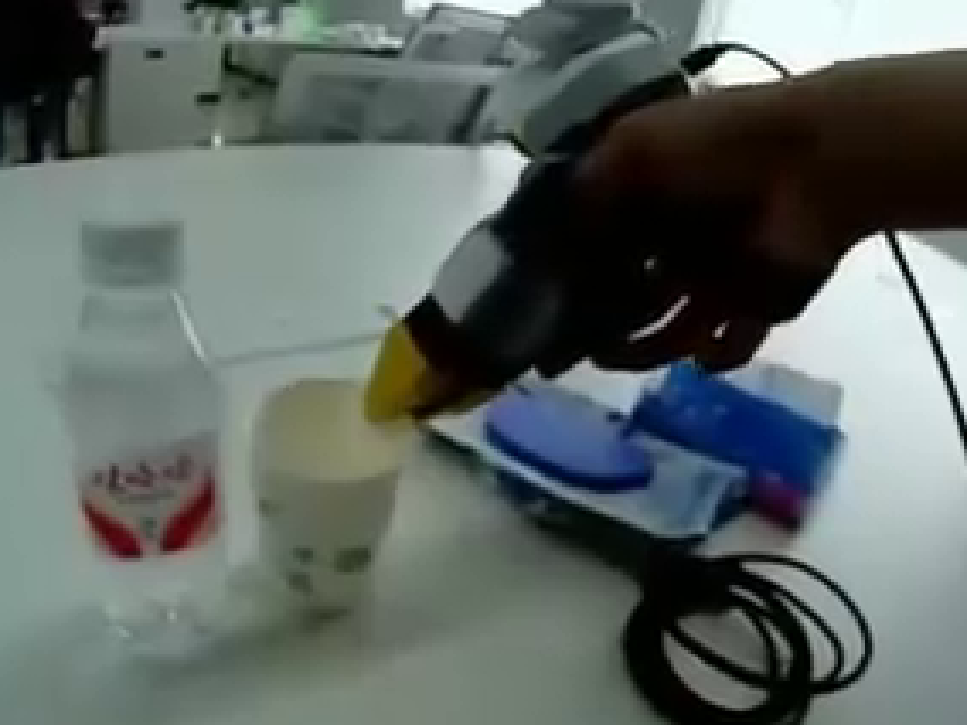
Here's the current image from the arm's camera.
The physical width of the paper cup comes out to 55 mm.
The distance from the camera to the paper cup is 265 mm.
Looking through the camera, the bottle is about 195 mm away.
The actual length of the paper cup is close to 93 mm.
